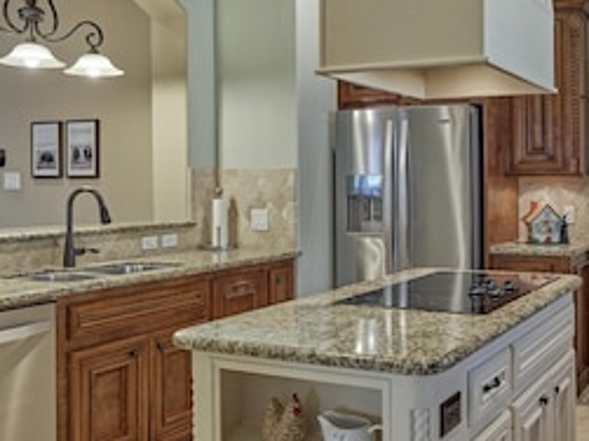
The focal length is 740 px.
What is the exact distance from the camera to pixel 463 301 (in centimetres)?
243

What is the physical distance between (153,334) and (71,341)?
1.50 feet

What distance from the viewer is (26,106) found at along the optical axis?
5.70 meters

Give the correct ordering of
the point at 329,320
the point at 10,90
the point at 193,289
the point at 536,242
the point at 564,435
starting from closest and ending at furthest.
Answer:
the point at 329,320 < the point at 564,435 < the point at 193,289 < the point at 536,242 < the point at 10,90

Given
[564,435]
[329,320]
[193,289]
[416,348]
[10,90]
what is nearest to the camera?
[416,348]

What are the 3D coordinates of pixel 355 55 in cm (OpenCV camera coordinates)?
(21, -54, 240)

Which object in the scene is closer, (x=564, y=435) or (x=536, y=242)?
(x=564, y=435)

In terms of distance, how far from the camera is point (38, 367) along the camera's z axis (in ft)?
10.2

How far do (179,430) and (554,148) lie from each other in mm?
2667

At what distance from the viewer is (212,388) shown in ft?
6.65

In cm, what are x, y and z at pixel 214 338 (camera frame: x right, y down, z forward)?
(-19, 30, 200)

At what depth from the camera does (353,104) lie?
4.87 meters

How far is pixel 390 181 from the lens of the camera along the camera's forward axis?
440 centimetres

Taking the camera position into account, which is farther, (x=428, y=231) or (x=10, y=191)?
(x=10, y=191)

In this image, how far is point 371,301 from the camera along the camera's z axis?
2507mm

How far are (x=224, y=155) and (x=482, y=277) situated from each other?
232 cm

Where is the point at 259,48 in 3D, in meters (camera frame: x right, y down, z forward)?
(-0.20, -1.08, 4.65)

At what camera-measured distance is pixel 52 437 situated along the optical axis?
3195 millimetres

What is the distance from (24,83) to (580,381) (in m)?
4.38

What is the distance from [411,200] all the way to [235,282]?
1112 mm

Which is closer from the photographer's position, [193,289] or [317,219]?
[193,289]

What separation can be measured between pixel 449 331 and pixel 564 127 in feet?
9.30

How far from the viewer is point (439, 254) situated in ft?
14.0
